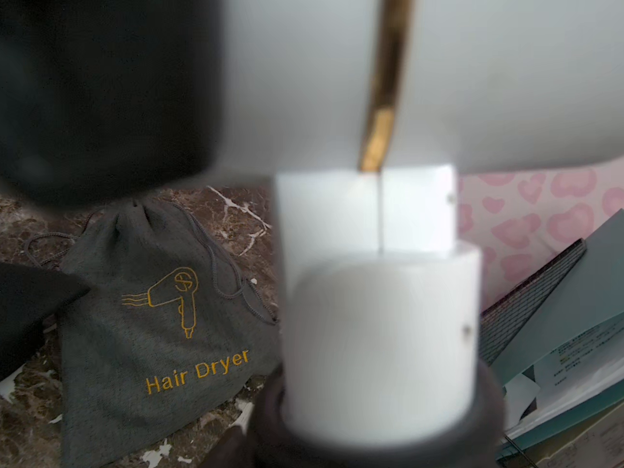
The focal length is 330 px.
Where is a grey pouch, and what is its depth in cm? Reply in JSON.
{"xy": [169, 334], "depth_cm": 29.4}
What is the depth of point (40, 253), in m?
0.332
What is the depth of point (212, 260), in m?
0.314
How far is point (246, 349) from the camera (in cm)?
31.4
